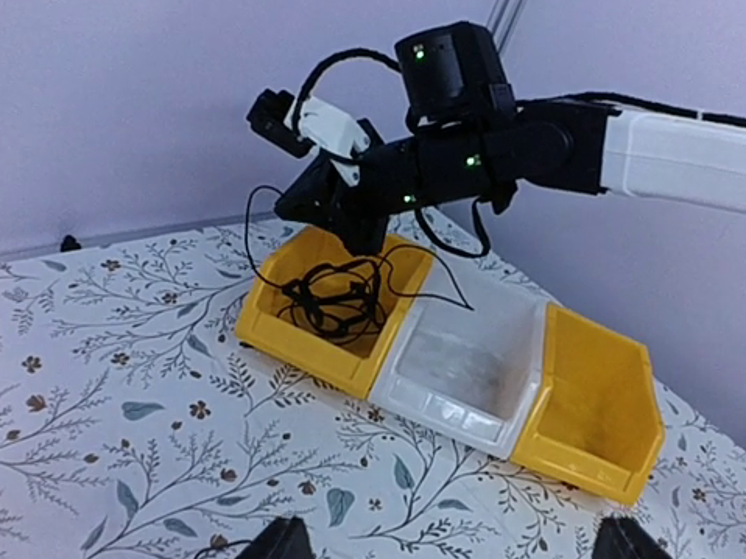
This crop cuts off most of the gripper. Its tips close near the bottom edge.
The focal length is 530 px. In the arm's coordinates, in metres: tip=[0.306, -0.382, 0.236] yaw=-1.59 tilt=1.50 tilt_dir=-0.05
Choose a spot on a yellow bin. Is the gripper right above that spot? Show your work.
Yellow bin: at (592, 432)
Where the gripper would land: below the image
Error right in the image: about 0.240 m
Error up in the image: about 0.305 m
Image right, in the arm's axes = (cos(yaw), sin(yaw)) = (cos(-1.59), sin(-1.59)) = (-0.019, -1.000)
Image up, in the arm's axes = (-sin(yaw), cos(yaw)) = (1.000, -0.019)
Move = error right * image right + error up * image up = 0.240 * (-0.019, -1.000) + 0.305 * (1.000, -0.019) = (0.300, -0.246) m
Target = tip + move = (0.306, -0.382) + (0.300, -0.246) = (0.606, -0.628) m
Length of the move = sqrt(0.300^2 + (-0.246)^2) = 0.388 m
Lined up (within 0.02 m)? 0.388 >= 0.02, so no
